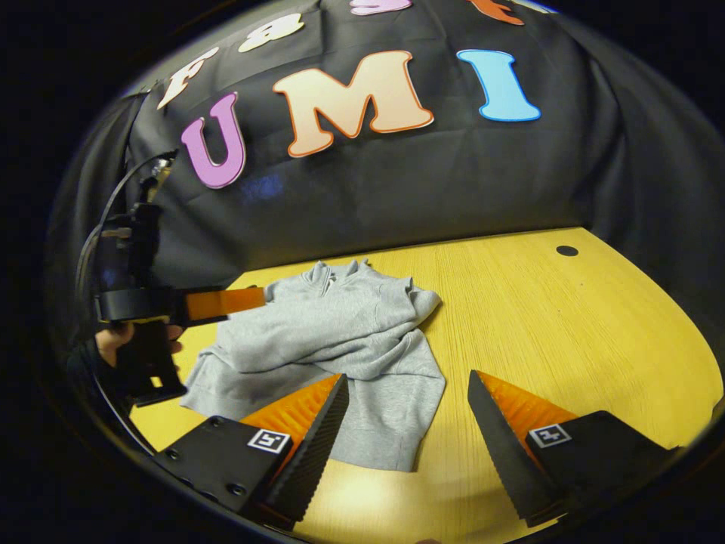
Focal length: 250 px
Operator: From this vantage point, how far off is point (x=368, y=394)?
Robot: 0.261 m
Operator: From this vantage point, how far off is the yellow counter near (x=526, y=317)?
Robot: 0.300 m
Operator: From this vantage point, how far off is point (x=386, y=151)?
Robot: 0.525 m
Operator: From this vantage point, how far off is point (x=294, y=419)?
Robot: 0.092 m
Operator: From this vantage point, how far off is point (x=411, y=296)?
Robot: 0.374 m
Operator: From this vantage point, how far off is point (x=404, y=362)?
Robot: 0.293 m
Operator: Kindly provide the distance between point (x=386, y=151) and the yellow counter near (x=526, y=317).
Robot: 0.513 m
